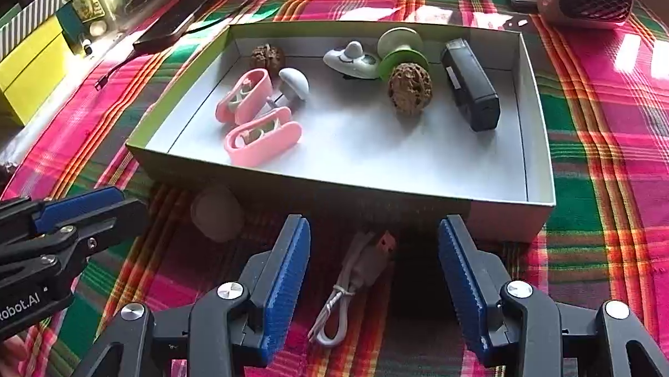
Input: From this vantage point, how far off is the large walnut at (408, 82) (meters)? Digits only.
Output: 0.20
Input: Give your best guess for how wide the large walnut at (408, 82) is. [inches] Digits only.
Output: 1
